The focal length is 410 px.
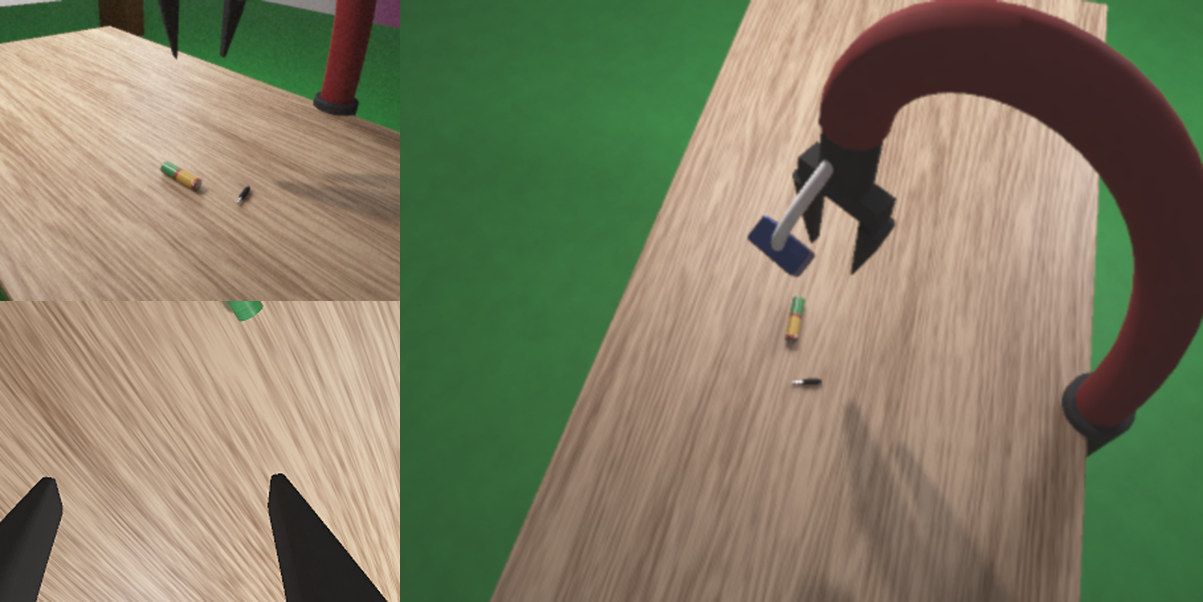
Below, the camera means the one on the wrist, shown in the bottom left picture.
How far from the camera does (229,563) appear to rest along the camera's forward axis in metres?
0.387

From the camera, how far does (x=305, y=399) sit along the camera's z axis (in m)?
0.292

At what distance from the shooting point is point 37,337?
0.259 meters

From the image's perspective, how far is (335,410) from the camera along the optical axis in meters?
0.298

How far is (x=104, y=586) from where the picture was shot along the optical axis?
40.3 cm

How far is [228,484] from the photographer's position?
13.10 inches

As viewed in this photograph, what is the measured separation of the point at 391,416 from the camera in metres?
0.303

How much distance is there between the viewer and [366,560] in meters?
0.397
